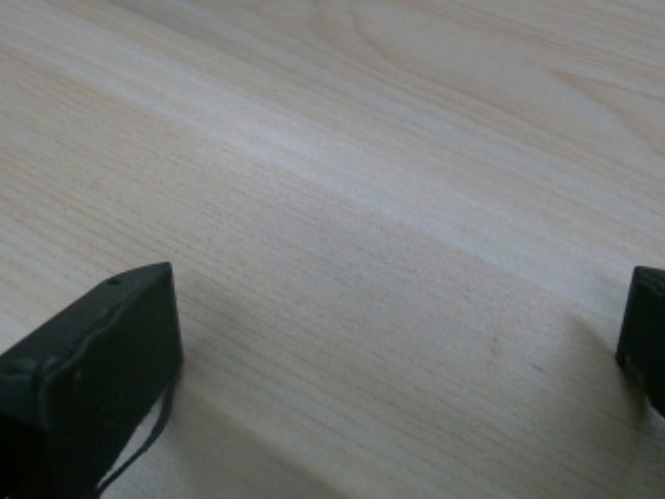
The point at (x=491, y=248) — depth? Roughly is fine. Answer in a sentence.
The camera is separated from the point at (x=491, y=248) by 11 cm.
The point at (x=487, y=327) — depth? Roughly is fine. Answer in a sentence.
The camera is separated from the point at (x=487, y=327) by 10 cm.
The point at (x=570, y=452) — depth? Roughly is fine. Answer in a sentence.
The camera is separated from the point at (x=570, y=452) by 9 cm.
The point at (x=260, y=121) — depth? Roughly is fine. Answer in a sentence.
The camera is separated from the point at (x=260, y=121) by 13 cm.
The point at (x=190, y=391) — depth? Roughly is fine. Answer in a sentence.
The camera is separated from the point at (x=190, y=391) by 10 cm.
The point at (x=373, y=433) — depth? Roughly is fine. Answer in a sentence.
The camera is separated from the point at (x=373, y=433) by 9 cm.
